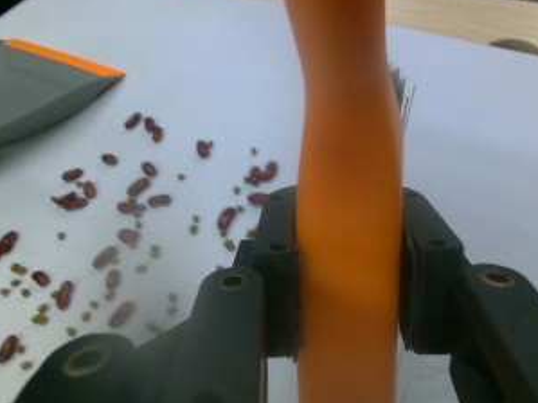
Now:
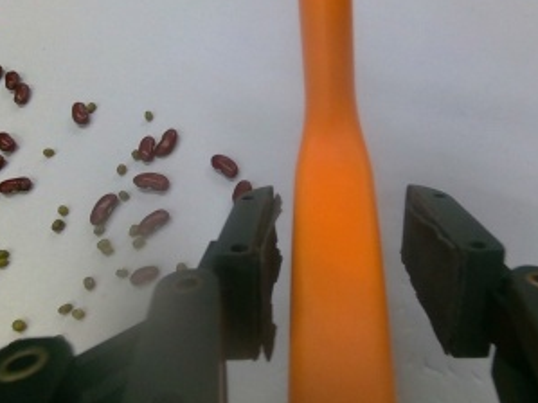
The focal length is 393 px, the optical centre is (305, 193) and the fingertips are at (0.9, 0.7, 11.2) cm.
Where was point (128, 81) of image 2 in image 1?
[236, 125]
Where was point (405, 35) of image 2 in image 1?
[449, 94]
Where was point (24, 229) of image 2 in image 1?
[168, 231]
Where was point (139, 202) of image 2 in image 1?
[251, 214]
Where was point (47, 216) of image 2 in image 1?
[184, 222]
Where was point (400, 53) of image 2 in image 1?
[445, 108]
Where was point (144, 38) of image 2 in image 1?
[246, 93]
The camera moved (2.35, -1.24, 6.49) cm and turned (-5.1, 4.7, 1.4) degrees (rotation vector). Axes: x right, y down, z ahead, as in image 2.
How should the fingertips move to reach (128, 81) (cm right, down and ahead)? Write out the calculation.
Same point in image 1: (236, 125)
Lens distortion: small
With the camera's turn undone = (236, 125) rotated by (5.1, -4.7, -1.4) degrees = (198, 89)
Disparity in x = 198 - 128 = 70 px
Pixels from centre = 198 - 305 = -107 px
Depth = (focal length * move right - pixels from centre * move ahead) / disparity = (393 * 2.35 - (-107) * 6.49) / 70 = (923.55 - (-694.43)) / 70 = 1617.98 / 70 = 23.1 cm
Right of the camera = (x - centre x) * depth / focal length = (128 - 305) * 23.1 / 393 = -10.4 cm
Down from the camera = (y - centre y) * depth / focal length = (81 - 193) * 23.1 / 393 = -6.6 cm
Offset = (right, down, depth) - fingertips = (-10.4, -6.6, 23.1) - (0.9, 0.7, 11.2) = (-11.3, -7.3, 11.9) cm
Between the fingers? no
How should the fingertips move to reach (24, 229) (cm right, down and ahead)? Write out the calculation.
Same point in image 1: (168, 231)
Lens distortion: small
With the camera's turn undone = (168, 231) rotated by (5.1, -4.7, -1.4) degrees = (132, 200)
Disparity in x = 132 - 24 = 108 px
Pixels from centre = 132 - 305 = -173 px
Depth = (focal length * move right - pixels from centre * move ahead) / disparity = (393 * 2.35 - (-173) * 6.49) / 108 = (923.55 - (-1122.77)) / 108 = 2046.32 / 108 = 18.9 cm
Right of the camera: about -13.7 cm
Down from the camera: about 1.8 cm
Offset = (right, down, depth) - fingertips = (-13.7, 1.8, 18.9) - (0.9, 0.7, 11.2) = (-14.6, 1.1, 7.7) cm
Between the fingers? no
